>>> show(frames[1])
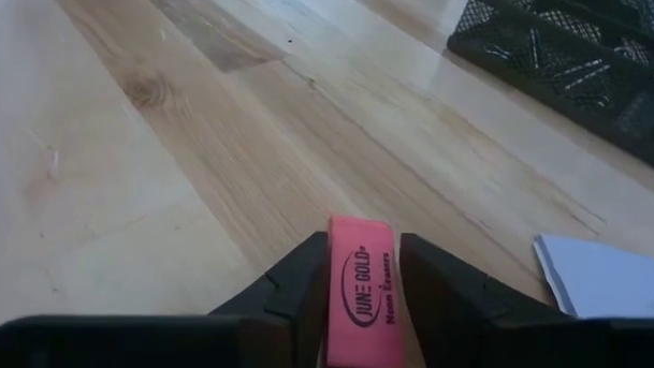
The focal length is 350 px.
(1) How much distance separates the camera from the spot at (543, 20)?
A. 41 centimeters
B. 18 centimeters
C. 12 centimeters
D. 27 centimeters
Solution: B
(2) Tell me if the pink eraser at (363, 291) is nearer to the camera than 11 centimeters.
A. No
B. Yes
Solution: B
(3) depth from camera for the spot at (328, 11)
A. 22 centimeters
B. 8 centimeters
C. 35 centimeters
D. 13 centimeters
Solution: A
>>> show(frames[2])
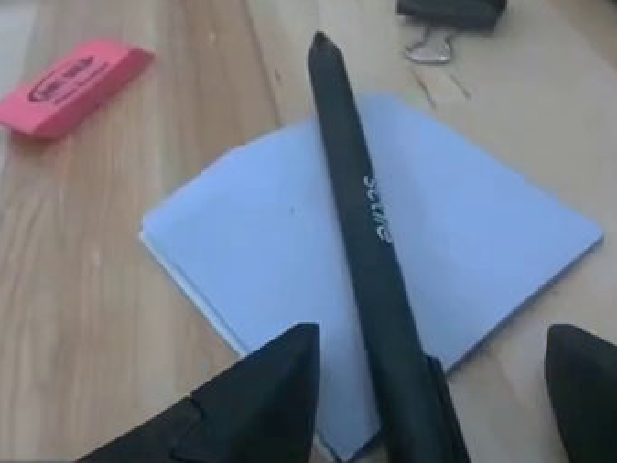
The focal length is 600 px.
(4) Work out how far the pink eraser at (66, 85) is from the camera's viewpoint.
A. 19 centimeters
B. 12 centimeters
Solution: A
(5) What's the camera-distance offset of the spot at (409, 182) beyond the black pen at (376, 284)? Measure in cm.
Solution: 3 centimeters.
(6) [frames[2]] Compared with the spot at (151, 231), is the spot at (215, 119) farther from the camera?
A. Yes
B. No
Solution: A
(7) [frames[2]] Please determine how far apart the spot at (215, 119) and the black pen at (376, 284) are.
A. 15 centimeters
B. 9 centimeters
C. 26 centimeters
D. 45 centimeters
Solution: B
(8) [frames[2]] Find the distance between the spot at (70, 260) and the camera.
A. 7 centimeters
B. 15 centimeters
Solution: B
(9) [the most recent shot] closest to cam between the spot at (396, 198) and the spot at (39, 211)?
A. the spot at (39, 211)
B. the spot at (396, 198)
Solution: B
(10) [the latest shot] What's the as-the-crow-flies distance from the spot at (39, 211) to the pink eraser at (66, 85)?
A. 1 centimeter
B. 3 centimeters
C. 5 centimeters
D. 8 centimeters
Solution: C
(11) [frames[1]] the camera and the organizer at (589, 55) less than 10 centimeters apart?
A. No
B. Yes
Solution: A
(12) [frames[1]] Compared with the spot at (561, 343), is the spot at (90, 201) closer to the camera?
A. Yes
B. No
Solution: B
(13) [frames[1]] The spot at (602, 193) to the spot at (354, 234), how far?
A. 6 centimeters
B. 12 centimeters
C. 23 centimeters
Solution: B
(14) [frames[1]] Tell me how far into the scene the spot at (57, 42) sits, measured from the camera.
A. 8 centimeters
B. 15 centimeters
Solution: B
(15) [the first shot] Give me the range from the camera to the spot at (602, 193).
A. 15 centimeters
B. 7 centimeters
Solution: A
